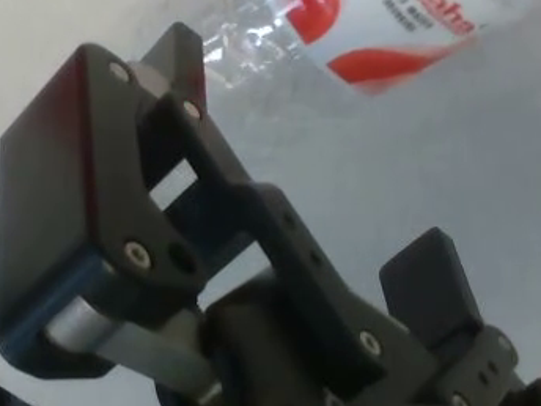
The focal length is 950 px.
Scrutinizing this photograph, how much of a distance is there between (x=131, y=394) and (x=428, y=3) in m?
0.39

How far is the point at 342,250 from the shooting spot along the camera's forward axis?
1.425ft

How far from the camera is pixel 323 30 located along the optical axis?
266 mm

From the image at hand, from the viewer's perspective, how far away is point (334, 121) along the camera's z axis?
0.38m

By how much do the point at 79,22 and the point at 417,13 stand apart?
0.16 m

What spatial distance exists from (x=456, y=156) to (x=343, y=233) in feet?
0.22

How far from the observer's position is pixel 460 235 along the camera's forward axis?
1.354 ft

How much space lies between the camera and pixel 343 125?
37.8cm

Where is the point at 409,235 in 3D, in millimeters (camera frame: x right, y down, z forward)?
(60, 14, 419)

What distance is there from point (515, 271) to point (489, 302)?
0.03m

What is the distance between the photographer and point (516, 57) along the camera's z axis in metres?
0.34

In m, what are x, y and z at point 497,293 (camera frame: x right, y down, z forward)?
(0.101, 0.041, 0.436)

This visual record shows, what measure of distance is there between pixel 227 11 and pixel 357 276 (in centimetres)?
15.3

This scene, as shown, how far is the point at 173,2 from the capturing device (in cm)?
34.9

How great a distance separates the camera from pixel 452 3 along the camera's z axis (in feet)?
0.82

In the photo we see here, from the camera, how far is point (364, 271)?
0.44 metres

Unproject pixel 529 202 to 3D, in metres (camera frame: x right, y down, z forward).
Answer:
(0.101, 0.000, 0.390)
